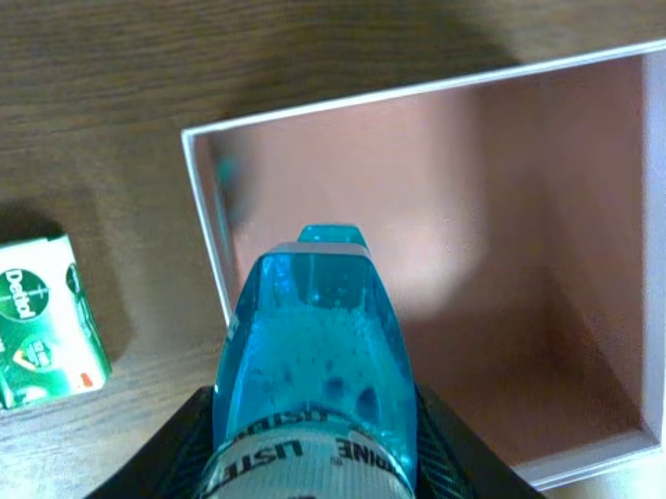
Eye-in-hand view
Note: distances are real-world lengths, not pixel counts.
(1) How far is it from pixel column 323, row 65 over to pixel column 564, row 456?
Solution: approximately 23.9 cm
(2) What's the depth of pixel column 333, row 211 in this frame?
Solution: approximately 27.1 cm
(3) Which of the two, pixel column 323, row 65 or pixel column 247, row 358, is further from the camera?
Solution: pixel column 323, row 65
